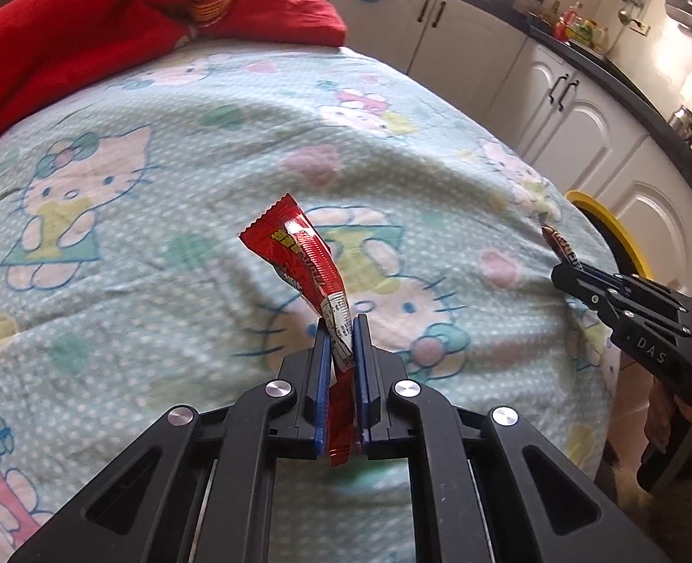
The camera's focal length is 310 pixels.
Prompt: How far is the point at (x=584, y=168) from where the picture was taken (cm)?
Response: 60.4

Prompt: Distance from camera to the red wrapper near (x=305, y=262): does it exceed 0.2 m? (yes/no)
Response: No.

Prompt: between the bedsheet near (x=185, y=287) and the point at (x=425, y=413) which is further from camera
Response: bedsheet near (x=185, y=287)

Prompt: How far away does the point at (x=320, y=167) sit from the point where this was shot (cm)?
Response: 17.8

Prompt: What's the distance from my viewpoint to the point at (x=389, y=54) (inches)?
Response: 41.7

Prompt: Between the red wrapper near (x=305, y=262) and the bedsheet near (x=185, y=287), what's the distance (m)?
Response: 0.058

